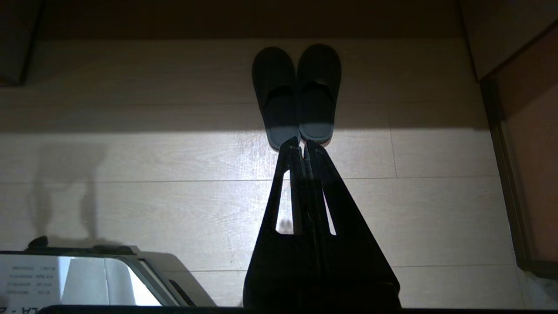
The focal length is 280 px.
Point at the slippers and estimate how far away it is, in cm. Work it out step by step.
Pixel: (297, 93)
Opposite edges: (257, 101), (339, 90)
Span in the image = √((339 - 257)² + (101 - 90)²) = 83 px
Real span ≈ 20.3 cm
Depth = focal length · real span / span in the image = 280 · 20.3 / 83 = 68.5 cm
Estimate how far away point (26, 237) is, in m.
0.608
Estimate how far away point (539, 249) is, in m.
0.575
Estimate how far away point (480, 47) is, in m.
0.702
